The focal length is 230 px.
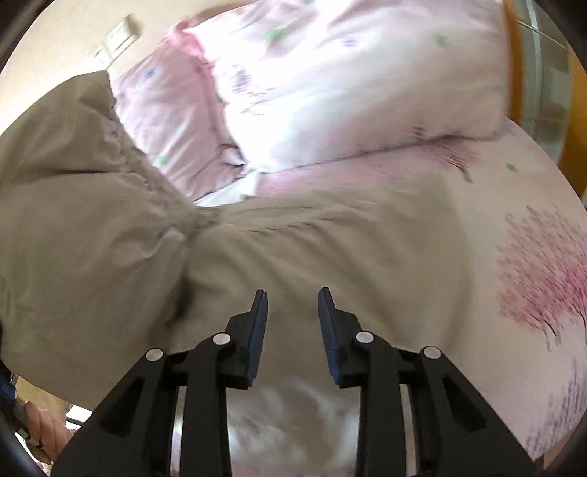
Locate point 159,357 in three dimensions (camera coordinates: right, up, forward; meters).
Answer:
(-0.046, -0.041, 0.060)

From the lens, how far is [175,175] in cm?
42.2

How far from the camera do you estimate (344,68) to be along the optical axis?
24.0 centimetres

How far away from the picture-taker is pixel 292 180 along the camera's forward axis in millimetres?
382

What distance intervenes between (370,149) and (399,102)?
0.322 ft

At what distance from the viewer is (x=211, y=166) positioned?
0.44 metres

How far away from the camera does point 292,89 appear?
28.5 centimetres

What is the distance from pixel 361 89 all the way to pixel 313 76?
0.234 ft

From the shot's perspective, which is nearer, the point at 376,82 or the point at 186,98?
the point at 376,82

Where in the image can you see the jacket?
[294, 250]

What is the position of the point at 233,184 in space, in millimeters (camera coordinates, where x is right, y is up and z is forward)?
(-121, 113, 450)

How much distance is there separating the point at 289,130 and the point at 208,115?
19.1 cm

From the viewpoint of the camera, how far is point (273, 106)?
1.030 ft

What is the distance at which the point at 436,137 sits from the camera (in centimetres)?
30.1

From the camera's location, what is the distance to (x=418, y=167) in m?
0.30

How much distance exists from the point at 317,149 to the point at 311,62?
0.14 metres

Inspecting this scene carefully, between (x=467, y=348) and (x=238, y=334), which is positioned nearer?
(x=238, y=334)

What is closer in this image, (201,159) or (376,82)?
(376,82)
